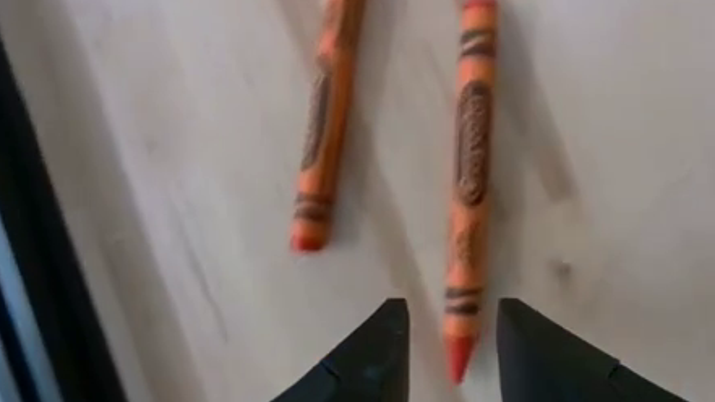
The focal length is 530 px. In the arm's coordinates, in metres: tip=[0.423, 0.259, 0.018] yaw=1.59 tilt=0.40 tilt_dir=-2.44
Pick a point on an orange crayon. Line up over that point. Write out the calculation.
Orange crayon: at (477, 65)
Where the gripper would land: (470, 312)
Error right in the image ~ 0.002 m
Error up in the image ~ 0.058 m
Image right, in the arm's axes = (cos(yaw), sin(yaw)) = (cos(1.59), sin(1.59)) = (-0.019, 1.000)
Image up, in the arm's axes = (-sin(yaw), cos(yaw)) = (-1.000, -0.019)
Move = error right * image right + error up * image up = 0.002 * (-0.019, 1.000) + 0.058 * (-1.000, -0.019) = (-0.058, 0.001) m
Goal = tip + move = (0.423, 0.259) + (-0.058, 0.001) = (0.365, 0.260) m
Length of the move = sqrt((-0.058)**2 + 0.001**2) = 0.058 m
Lined up before the move (within 0.02 m)? 0.058 >= 0.02, so no
